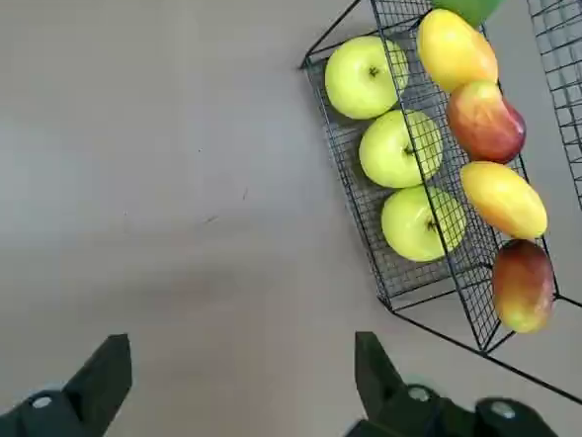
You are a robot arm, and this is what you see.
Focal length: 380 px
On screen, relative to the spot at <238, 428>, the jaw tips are higher.
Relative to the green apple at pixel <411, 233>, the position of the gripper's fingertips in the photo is lower.
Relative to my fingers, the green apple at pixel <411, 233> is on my right.
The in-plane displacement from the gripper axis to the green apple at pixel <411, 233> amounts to 20.6 centimetres to the right and 3.3 centimetres down.
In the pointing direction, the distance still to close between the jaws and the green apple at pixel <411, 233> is 36.9 centimetres.
